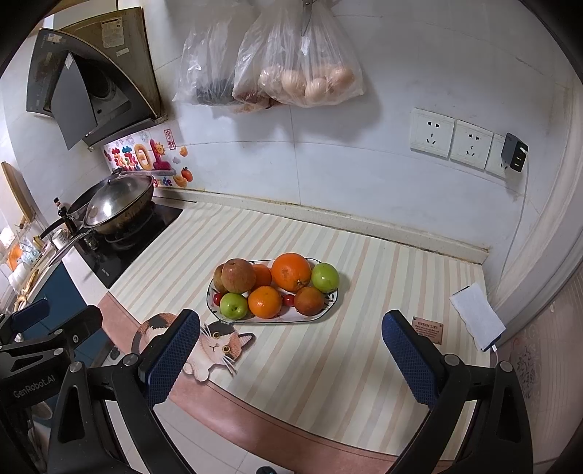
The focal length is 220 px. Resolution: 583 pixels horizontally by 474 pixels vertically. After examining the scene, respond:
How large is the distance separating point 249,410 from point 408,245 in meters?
0.527

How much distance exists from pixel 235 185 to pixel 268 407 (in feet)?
1.997

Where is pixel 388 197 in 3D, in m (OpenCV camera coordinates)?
(0.233, -0.120, 0.488)

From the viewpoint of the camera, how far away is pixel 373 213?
53.8cm

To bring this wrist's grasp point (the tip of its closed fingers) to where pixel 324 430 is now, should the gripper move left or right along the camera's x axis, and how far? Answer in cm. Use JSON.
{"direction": "right", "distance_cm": 5.4}

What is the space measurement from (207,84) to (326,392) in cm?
60.7

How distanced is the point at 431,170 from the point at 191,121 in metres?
0.661

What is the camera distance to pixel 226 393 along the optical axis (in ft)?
1.077

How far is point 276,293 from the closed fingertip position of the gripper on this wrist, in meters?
0.293

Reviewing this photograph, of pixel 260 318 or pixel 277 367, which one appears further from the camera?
pixel 260 318

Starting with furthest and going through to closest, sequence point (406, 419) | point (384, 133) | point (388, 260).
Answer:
point (388, 260), point (384, 133), point (406, 419)

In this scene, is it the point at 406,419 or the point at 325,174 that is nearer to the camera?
the point at 406,419

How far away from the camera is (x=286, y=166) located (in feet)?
1.813

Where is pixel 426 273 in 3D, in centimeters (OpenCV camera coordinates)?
(32.7, 6.1, 46.4)

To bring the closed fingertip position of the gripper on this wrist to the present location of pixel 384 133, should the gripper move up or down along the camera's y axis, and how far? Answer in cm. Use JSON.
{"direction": "up", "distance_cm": 27.0}

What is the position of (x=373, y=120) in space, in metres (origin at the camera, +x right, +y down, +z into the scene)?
(0.168, -0.257, 0.379)

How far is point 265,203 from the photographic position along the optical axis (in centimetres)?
66.3

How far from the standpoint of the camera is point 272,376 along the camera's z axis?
0.351 meters

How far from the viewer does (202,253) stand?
59.5 cm

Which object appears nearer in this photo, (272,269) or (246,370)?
(246,370)

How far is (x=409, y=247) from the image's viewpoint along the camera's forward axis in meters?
0.532

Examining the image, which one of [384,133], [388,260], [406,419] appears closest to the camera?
[406,419]

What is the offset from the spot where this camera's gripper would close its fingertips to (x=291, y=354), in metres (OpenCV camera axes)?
(0.002, 0.157, 0.249)

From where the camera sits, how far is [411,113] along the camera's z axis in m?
0.330

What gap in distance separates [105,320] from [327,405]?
598 millimetres

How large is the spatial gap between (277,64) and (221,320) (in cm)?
51.0

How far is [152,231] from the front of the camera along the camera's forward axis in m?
0.701
